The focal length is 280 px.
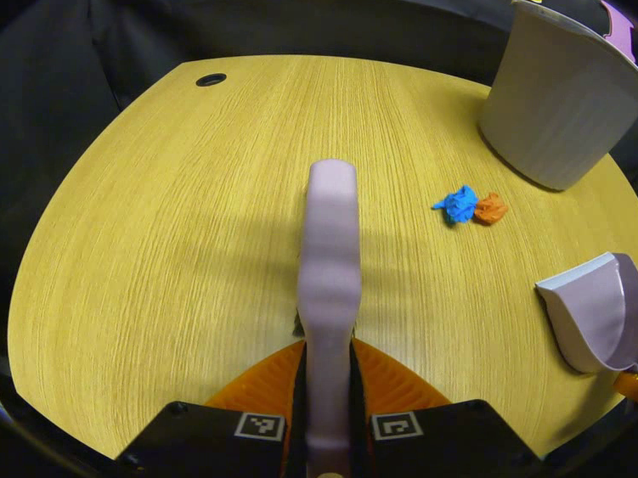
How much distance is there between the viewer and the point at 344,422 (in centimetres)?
10.0

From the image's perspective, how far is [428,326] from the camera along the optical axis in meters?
0.162

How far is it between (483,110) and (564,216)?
187 mm

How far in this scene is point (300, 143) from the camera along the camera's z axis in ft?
0.784

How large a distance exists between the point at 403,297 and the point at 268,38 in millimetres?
469

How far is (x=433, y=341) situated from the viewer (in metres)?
0.156

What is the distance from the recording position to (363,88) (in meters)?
0.302

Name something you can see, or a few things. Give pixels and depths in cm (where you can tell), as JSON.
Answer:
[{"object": "wooden desktop", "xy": [165, 245], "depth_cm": 17.9}, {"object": "dustpan", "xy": [598, 312]}, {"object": "bin", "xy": [560, 97]}, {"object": "pale lilac broom", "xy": [329, 262]}]

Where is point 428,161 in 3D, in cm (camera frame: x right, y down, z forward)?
(10.7, -8.6, 23.8)

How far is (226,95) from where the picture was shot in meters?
0.282

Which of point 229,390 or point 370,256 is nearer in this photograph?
point 229,390

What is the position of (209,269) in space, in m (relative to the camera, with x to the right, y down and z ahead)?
(-0.075, 0.024, 0.173)

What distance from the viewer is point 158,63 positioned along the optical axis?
33.8 centimetres

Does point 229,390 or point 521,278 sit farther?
point 521,278

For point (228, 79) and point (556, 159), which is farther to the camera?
point (228, 79)

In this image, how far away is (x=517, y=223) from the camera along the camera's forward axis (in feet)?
0.681

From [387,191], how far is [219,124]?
0.634 feet

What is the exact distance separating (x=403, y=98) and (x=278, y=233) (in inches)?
10.74
